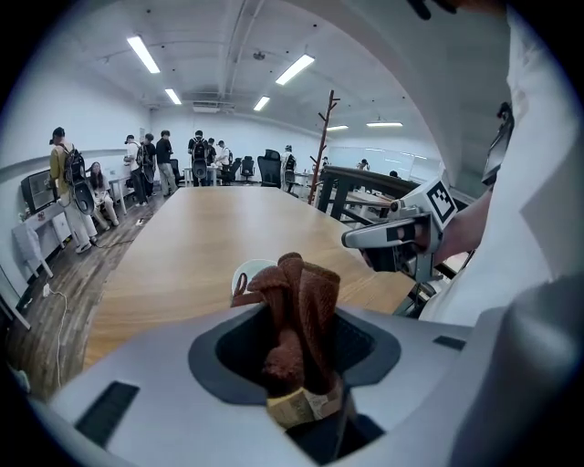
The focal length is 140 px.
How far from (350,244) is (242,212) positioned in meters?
0.479

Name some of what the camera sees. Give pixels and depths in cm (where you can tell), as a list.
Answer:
- plate (247, 271)
- cloth (298, 306): 8.9 cm

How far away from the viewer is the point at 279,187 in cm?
227.5

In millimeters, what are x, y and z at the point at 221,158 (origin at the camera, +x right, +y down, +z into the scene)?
(-2239, -2372, 3725)

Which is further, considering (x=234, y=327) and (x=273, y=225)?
(x=273, y=225)

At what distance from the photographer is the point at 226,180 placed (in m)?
3.751

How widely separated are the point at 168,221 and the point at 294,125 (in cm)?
613.6

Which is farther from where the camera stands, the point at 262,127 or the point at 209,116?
the point at 262,127

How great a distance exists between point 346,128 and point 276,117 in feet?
8.718

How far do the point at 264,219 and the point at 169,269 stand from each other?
1.153 ft

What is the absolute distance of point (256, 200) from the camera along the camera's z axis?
73.6cm

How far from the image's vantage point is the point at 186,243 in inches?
12.29

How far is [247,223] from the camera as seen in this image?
0.468m

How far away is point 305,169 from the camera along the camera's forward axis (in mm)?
5792

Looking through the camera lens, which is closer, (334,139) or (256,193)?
(256,193)

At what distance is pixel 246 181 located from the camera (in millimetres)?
4988

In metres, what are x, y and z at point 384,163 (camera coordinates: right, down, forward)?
(3.069, -2.342, 3.810)

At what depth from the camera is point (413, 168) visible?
10.431 ft
